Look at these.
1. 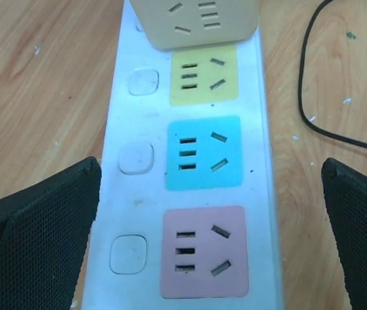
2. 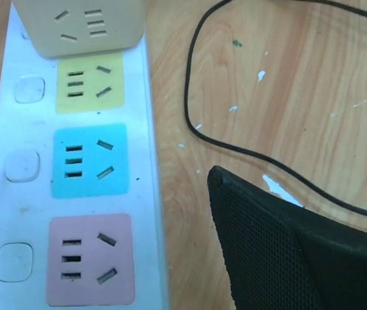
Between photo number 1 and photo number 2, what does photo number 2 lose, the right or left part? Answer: left
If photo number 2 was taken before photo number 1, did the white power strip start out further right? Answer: no
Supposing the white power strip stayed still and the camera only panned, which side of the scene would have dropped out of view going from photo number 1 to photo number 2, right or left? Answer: left
